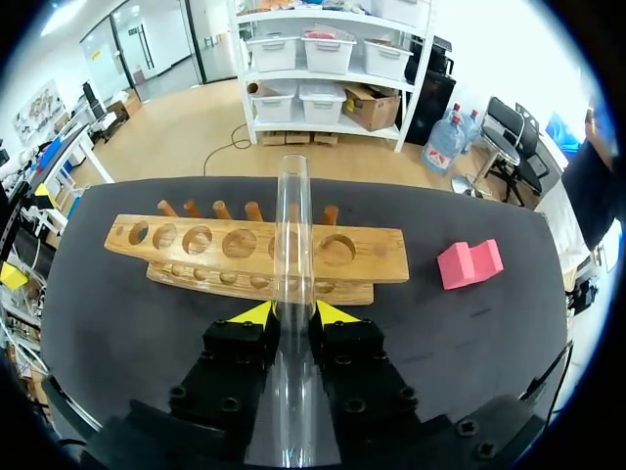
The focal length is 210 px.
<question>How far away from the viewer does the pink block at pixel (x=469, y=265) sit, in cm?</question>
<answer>15.8 centimeters</answer>
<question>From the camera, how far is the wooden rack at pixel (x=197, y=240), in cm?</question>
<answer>13.2 centimeters</answer>
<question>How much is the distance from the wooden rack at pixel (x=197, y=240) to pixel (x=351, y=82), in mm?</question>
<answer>1579 millimeters</answer>
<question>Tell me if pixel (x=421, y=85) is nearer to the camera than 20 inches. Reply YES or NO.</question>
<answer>NO</answer>
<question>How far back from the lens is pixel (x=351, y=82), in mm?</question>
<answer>1206 millimeters</answer>
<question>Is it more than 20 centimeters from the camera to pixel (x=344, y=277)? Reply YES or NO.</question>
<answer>NO</answer>
